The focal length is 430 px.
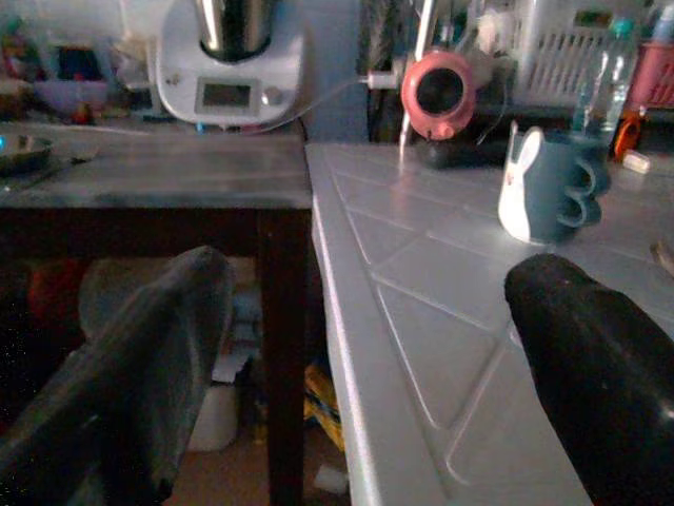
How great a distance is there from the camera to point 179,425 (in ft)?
0.241

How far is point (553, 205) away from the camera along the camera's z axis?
34.4 centimetres

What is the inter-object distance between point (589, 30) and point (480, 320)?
80.1 cm

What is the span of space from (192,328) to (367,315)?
0.586 feet

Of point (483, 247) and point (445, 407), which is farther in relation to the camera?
point (483, 247)

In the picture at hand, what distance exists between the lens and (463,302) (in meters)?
0.272

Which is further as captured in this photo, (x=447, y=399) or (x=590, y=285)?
(x=447, y=399)

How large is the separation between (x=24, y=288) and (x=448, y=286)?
0.971 metres

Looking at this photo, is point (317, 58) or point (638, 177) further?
point (317, 58)

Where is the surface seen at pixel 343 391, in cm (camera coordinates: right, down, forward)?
(0.3, 6.9, 20.5)

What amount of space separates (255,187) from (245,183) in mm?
16

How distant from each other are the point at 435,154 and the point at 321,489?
673 millimetres

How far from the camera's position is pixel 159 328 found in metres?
0.069

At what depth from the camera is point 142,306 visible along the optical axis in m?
0.072

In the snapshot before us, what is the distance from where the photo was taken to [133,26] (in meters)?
0.869

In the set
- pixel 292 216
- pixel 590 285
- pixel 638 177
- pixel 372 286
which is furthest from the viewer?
pixel 638 177

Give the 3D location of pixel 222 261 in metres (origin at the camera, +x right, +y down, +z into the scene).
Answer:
(-0.026, 0.003, 0.096)

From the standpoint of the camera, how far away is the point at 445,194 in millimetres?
493

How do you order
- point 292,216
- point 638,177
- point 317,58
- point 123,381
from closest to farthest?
point 123,381 < point 292,216 < point 638,177 < point 317,58

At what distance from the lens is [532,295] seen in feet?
0.294

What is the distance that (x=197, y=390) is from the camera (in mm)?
81

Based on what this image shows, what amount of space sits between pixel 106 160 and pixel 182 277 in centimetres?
58.6

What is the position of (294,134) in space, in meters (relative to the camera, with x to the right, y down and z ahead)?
(-0.076, -0.201, 0.758)
